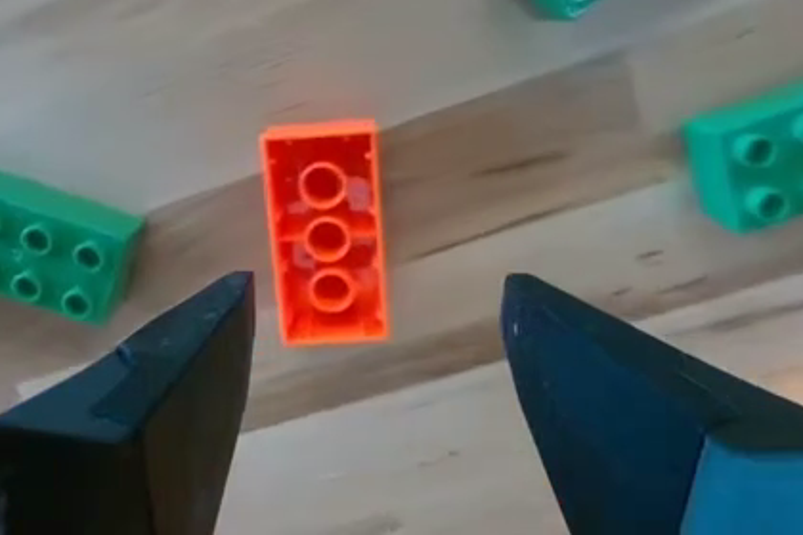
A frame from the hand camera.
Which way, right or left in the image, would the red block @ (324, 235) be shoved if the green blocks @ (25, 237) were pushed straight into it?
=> right
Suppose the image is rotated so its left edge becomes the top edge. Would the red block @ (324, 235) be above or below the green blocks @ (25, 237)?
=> below
